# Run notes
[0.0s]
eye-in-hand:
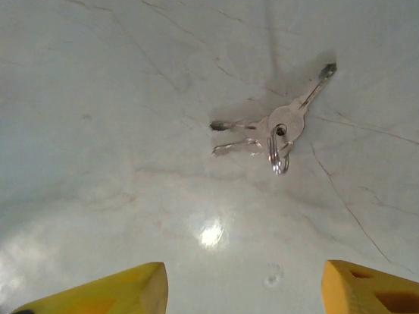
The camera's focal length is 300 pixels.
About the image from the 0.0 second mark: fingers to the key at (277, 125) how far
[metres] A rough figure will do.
0.07
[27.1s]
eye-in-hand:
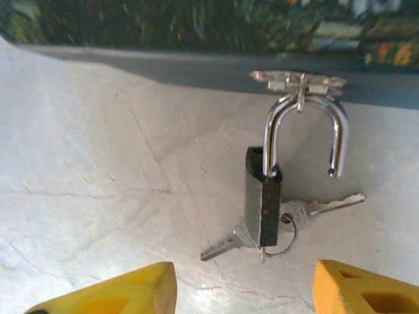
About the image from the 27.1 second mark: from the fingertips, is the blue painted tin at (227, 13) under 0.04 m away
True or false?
False.
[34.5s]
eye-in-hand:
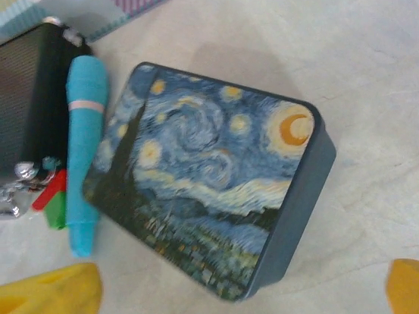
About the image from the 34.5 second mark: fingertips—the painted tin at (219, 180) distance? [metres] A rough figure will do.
0.10
